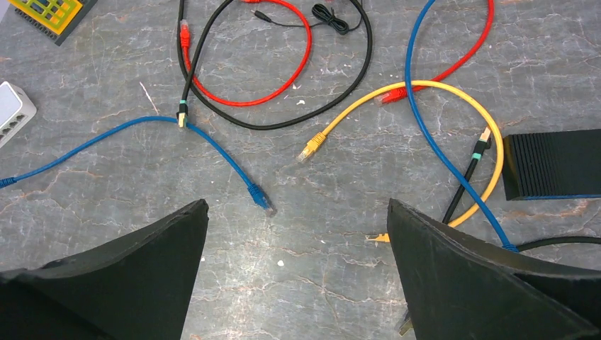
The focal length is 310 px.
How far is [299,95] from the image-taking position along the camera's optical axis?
1.324ft

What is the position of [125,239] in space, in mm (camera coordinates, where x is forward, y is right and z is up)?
(95, -54, -21)

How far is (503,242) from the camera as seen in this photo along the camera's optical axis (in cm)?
29.4

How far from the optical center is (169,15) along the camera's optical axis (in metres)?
0.483

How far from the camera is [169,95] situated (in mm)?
445

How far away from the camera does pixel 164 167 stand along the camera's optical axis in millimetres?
417

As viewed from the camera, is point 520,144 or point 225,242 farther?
point 225,242

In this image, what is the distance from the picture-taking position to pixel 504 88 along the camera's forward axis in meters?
0.355

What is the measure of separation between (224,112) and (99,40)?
276 mm

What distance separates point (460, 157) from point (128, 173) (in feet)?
1.408

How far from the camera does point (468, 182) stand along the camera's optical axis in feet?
1.070

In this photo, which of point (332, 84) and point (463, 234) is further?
point (332, 84)

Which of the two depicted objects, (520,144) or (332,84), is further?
(332,84)

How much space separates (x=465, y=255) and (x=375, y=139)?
299 mm

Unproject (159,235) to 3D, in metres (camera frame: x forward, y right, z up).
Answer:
(0.099, -0.045, -0.021)

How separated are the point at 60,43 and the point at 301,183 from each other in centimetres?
48.9

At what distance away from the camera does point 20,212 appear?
44.6 cm

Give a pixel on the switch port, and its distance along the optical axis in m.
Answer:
(14,123), 0.474 m
